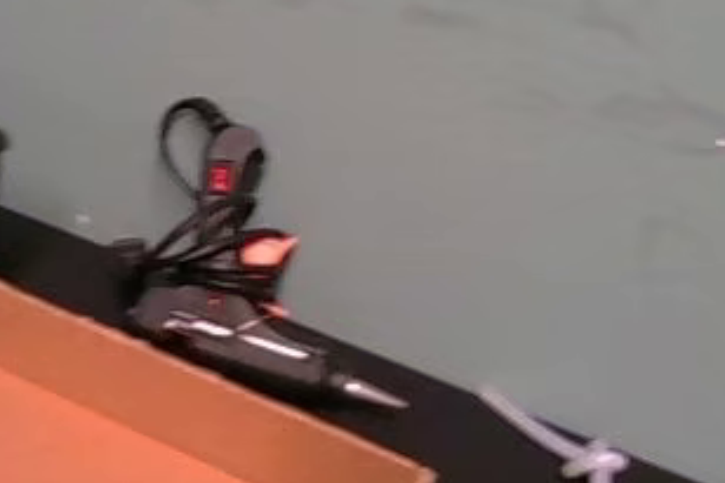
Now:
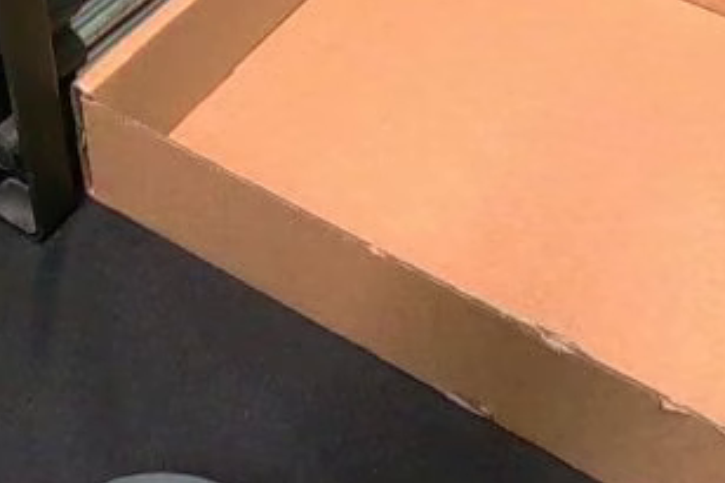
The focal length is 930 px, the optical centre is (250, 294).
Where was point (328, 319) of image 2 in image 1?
out of view
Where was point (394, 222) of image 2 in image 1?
out of view
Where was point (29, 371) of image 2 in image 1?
out of view
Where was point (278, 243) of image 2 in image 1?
out of view
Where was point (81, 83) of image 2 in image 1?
out of view
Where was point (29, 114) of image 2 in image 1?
out of view
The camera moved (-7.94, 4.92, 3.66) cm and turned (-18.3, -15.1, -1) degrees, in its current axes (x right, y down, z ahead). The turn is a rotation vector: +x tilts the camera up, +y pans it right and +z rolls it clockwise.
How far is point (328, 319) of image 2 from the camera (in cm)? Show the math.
In image 1: out of view, so can't triangulate
Depth ≈ 23.1 cm
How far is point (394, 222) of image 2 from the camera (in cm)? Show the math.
In image 1: out of view, so can't triangulate
Depth ≈ 25.6 cm
